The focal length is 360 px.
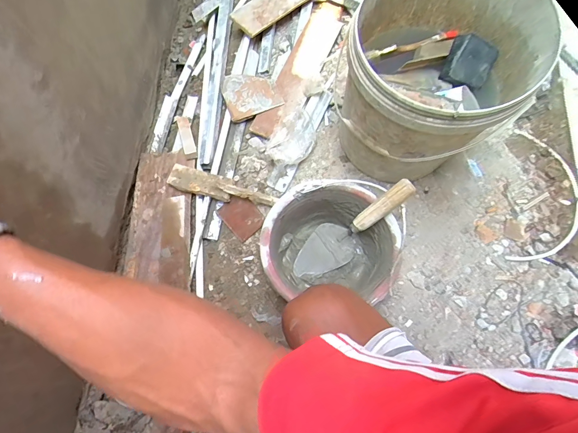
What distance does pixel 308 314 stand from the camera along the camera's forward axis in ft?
1.457

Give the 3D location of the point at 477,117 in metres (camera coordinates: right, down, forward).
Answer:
(0.272, -0.146, 0.555)

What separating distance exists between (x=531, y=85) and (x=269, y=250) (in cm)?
48.2

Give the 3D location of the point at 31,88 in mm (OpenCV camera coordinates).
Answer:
(-360, -178, 467)

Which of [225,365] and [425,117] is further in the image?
[425,117]

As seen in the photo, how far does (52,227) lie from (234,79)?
0.554 metres

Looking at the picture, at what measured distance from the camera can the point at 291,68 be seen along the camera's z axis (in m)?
0.953

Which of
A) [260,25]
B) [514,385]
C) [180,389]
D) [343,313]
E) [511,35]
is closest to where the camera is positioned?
[514,385]

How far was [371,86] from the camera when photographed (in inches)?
22.41

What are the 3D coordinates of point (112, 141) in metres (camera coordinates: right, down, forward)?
(-0.362, -0.153, 0.702)

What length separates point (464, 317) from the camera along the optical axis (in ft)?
2.582

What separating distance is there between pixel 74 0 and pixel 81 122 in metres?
0.192

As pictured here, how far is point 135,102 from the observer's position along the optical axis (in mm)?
792

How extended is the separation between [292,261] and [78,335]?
533 mm

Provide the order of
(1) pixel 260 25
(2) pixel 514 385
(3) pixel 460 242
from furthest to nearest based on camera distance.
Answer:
(1) pixel 260 25 > (3) pixel 460 242 > (2) pixel 514 385

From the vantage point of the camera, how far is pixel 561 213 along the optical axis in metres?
0.904

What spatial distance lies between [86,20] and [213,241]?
489 mm

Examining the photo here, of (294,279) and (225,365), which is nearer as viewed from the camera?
(225,365)

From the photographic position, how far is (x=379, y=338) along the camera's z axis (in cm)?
44.1

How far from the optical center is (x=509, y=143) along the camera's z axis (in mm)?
930

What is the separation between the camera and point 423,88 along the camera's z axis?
702 millimetres

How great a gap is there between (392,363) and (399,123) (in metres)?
0.445

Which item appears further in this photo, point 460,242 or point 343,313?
point 460,242
